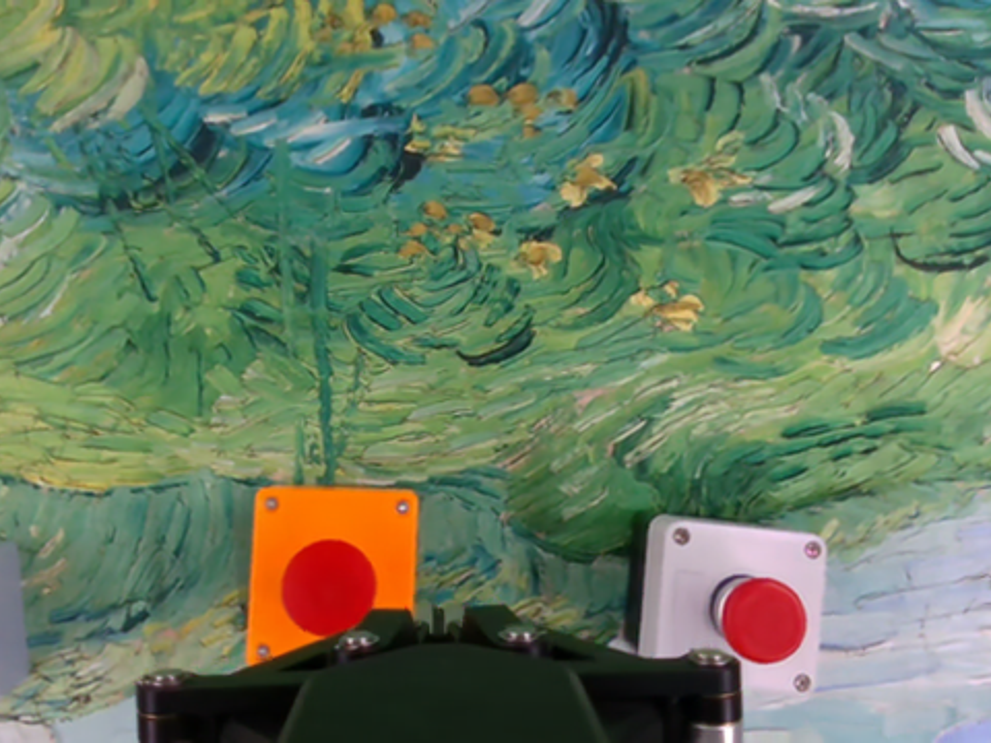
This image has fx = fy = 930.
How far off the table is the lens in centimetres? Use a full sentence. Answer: The camera is 48.2 centimeters above the table.
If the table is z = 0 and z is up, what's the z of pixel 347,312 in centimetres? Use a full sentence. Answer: Pixel 347,312 is 0.0 centimeters above the table.
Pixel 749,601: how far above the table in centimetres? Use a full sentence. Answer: Relative to the table, the height of pixel 749,601 is 9.5 centimeters.
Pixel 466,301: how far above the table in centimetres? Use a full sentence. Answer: Pixel 466,301 is 0.0 centimeters above the table.
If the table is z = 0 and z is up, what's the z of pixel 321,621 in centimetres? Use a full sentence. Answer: Pixel 321,621 is 8.5 centimeters above the table.
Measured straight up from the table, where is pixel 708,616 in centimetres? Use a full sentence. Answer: Measured up from the table, pixel 708,616 is at 6.8 centimeters.
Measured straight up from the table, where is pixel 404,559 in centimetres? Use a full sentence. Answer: Measured up from the table, pixel 404,559 is at 6.5 centimeters.
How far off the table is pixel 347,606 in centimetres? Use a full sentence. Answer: Pixel 347,606 is 8.4 centimeters above the table.
